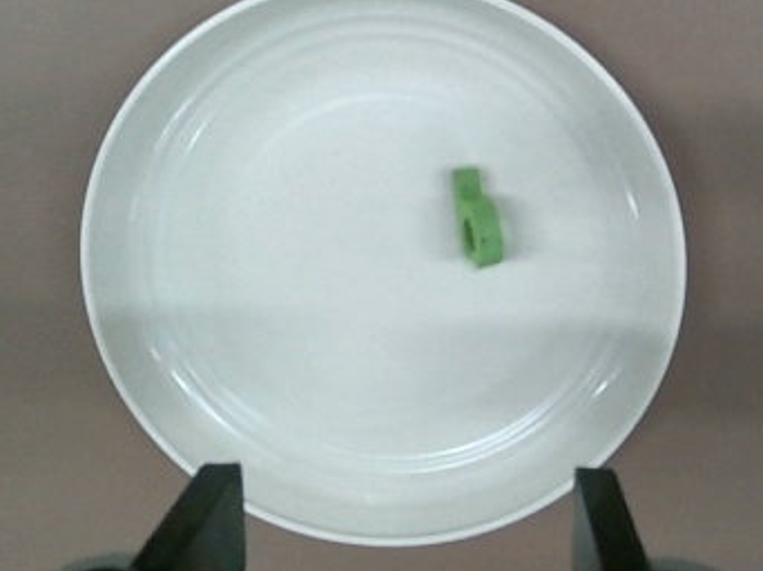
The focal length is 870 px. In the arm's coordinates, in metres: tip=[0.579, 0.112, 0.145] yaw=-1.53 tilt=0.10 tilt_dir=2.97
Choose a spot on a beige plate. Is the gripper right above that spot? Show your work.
Beige plate: at (288, 237)
Going straight down, the gripper lands at: (443, 278)
Offset right in the picture ≈ -0.053 m
Offset up in the picture ≈ 0.016 m
Picture right, in the arm's axes = (cos(yaw), sin(yaw)) = (cos(-1.53), sin(-1.53)) = (0.041, -0.999)
Picture up, in the arm's axes = (-sin(yaw), cos(yaw)) = (0.999, 0.041)
Move = offset right · picture right + offset up · picture up = -0.053 · (0.041, -0.999) + 0.016 · (0.999, 0.041) = (0.014, 0.054) m
Goal = tip + move = (0.579, 0.112) + (0.014, 0.054) = (0.593, 0.166) m
Length of the move = √(0.014² + 0.054²) = 0.056 m
Lined up (within 0.02 m)? 0.056 ≥ 0.02, so no
